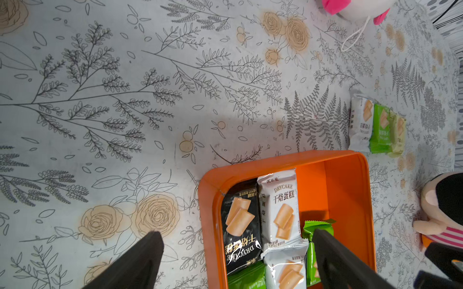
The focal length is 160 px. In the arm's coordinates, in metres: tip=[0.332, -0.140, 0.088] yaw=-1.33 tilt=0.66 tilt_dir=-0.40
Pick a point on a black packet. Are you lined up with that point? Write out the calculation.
Black packet: at (243, 247)
Spot straight below the gripper: (222, 223)
Offset right in the image ≈ 0.030 m
Offset up in the image ≈ -0.034 m
Image right, in the arm's axes = (cos(yaw), sin(yaw)) = (cos(-1.33), sin(-1.33)) = (0.238, -0.971)
Image up, in the arm's axes = (-sin(yaw), cos(yaw)) = (0.971, 0.238)
Move = offset right × image right + offset up × image up = 0.030 × (0.238, -0.971) + (-0.034) × (0.971, 0.238) = (-0.026, -0.037) m
Goal = tip + move = (0.332, -0.140) + (-0.026, -0.037) = (0.306, -0.177) m
Length of the move = √((-0.026)² + (-0.037)²) = 0.045 m
Lined up (within 0.02 m)? 0.045 ≥ 0.02, so no
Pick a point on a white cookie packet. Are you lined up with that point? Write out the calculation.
White cookie packet: at (285, 269)
Spot straight below the gripper: (222, 223)
Offset right in the image ≈ 0.079 m
Offset up in the image ≈ -0.066 m
Image right, in the arm's axes = (cos(yaw), sin(yaw)) = (cos(-1.33), sin(-1.33)) = (0.238, -0.971)
Image up, in the arm's axes = (-sin(yaw), cos(yaw)) = (0.971, 0.238)
Move = offset right × image right + offset up × image up = 0.079 × (0.238, -0.971) + (-0.066) × (0.971, 0.238) = (-0.045, -0.092) m
Goal = tip + move = (0.332, -0.140) + (-0.045, -0.092) = (0.287, -0.232) m
Length of the move = √((-0.045)² + (-0.092)²) = 0.102 m
Lined up (within 0.02 m)? 0.102 ≥ 0.02, so no
